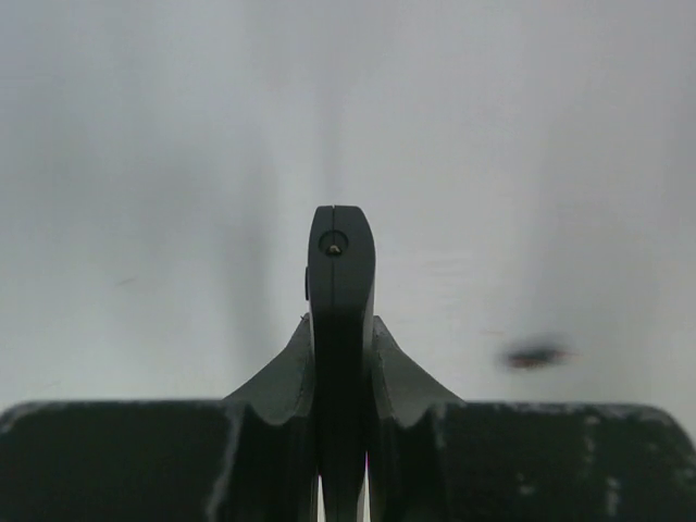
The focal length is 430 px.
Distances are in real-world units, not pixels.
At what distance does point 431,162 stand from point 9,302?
246mm

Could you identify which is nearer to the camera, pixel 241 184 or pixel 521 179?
pixel 241 184

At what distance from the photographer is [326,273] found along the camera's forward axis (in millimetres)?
84

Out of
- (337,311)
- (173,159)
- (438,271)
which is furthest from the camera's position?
(438,271)

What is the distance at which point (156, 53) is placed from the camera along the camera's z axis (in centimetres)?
22.3

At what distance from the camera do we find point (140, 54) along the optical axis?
0.221 meters

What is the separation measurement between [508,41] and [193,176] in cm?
20.1

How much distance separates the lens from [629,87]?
268 mm

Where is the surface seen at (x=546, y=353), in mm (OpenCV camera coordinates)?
(129, 59, 279)

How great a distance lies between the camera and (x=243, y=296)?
245mm

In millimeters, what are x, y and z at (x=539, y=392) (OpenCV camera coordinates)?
(127, 86, 285)

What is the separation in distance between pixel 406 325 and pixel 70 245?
195 mm

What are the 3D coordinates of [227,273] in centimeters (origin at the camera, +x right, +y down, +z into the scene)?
(-7.1, 0.5, 24.2)

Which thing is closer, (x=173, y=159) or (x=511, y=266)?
(x=173, y=159)

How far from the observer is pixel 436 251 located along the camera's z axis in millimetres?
261

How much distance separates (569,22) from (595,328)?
0.645 ft

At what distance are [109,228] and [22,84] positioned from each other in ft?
0.270

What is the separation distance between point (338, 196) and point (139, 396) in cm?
16.2

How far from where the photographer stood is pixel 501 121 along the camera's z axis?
25.7 cm

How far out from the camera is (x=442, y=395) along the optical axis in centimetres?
9.3

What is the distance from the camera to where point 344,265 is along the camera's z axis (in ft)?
0.279

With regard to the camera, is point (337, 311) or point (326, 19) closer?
point (337, 311)

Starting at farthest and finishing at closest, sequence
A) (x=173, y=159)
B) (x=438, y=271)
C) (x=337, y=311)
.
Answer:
(x=438, y=271)
(x=173, y=159)
(x=337, y=311)
